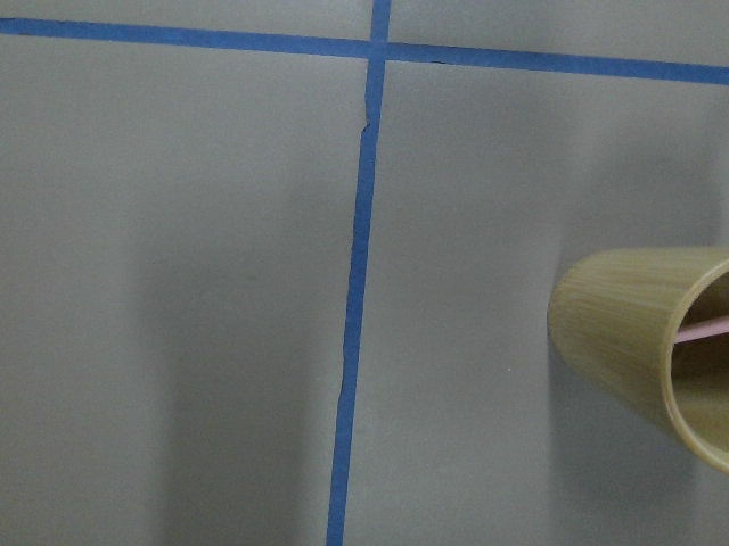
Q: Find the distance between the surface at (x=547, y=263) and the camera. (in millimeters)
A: It's 309 mm away.
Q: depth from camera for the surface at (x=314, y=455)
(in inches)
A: Approximately 12.6 in.
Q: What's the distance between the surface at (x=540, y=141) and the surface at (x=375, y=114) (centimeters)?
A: About 9.7 cm, straight-line.
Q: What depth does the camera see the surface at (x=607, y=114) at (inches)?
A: Roughly 12.0 in.
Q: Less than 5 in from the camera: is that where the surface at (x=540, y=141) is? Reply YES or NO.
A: NO
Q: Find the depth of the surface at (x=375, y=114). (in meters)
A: I'd say 0.308 m.
